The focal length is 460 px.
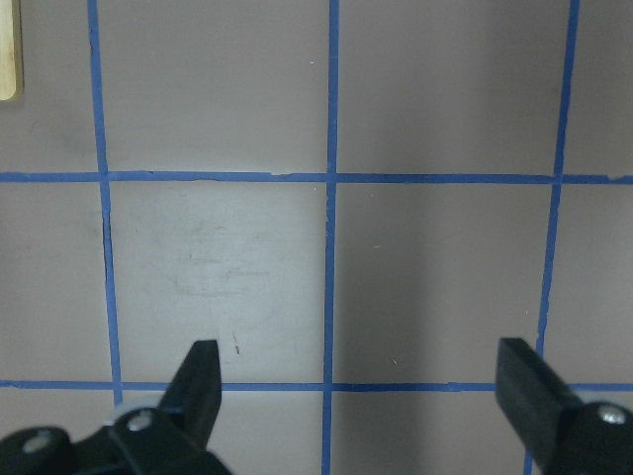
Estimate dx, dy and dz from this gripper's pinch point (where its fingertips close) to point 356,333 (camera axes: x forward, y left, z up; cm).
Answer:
(35.4, -2.4, -7.0)

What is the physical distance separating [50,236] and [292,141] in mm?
276

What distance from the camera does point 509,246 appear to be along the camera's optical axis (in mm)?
499

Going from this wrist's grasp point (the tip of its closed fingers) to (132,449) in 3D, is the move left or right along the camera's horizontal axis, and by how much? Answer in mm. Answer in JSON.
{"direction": "left", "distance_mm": 49}

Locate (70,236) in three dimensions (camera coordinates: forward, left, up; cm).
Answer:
(49.1, 27.0, 0.0)

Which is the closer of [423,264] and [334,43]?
[334,43]

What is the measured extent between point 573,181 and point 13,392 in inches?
25.92

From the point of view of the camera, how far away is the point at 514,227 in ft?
1.626

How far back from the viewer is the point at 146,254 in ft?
1.627

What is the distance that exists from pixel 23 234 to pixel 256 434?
337mm

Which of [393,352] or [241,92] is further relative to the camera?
[393,352]

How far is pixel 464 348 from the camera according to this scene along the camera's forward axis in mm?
517

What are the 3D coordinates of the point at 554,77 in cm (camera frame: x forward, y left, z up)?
(47.1, -23.5, 16.2)

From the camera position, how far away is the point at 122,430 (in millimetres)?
95

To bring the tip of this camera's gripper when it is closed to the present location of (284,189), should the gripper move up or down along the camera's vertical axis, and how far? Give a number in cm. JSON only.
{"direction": "up", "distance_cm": 8.8}

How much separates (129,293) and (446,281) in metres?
0.346

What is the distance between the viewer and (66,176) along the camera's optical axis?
1.579 feet

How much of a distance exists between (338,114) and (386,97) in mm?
51

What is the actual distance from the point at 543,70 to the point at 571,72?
2.9 cm

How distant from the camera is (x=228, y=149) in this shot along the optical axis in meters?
0.479

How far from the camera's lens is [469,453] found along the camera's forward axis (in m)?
0.539

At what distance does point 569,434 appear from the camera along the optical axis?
3.81 inches

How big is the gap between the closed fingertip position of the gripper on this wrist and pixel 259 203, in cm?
34.6

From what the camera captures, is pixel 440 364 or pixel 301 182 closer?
pixel 301 182

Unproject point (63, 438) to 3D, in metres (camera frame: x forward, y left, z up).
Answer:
(0.095, 0.054, -0.042)
